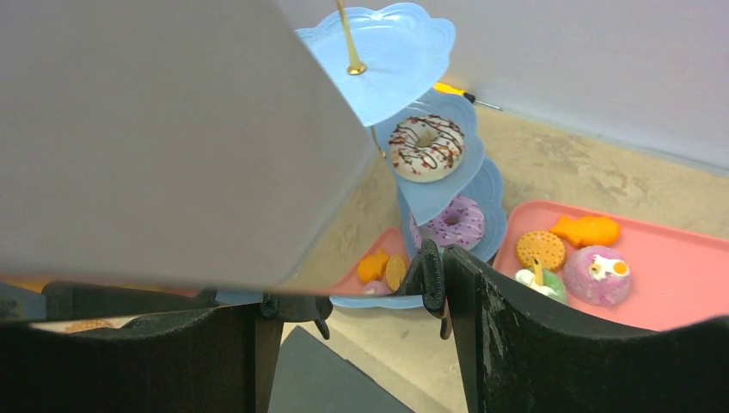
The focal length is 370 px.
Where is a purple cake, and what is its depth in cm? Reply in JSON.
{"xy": [598, 277], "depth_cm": 32.5}
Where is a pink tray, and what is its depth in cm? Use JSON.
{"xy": [676, 258], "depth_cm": 35.3}
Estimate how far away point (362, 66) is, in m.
0.29
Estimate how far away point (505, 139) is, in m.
0.49
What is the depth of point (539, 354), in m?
0.07
